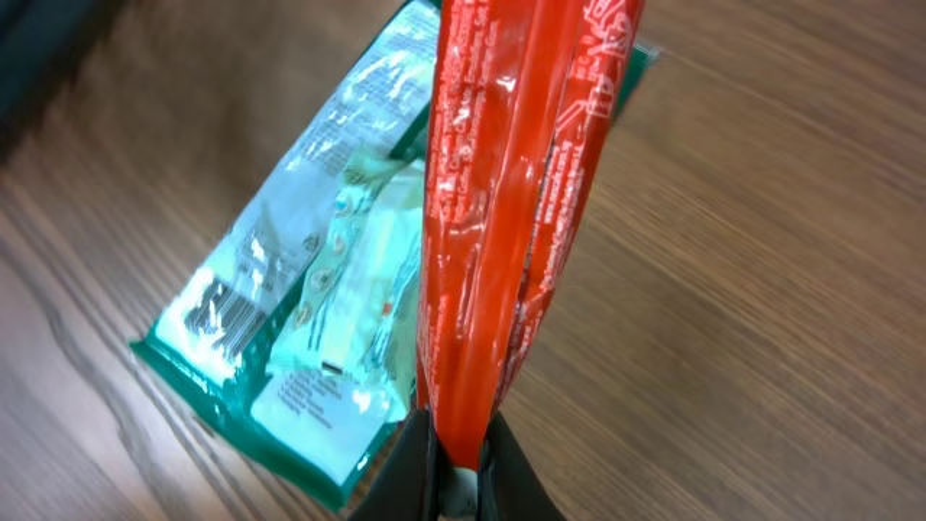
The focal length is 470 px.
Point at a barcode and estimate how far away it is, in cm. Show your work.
Position in the image: (226, 317)
Edge pixels: (200, 301), (249, 339)
Span in pixels = √((249 - 200)² + (339 - 301)²) = 62 px
Real span ≈ 3.3 cm
Distance from the camera = focal length · real span / span in pixels = 470 · 3.3 / 62 = 25.0 cm
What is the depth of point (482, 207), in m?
0.076
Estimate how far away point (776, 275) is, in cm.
22.8
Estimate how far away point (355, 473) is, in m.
0.229
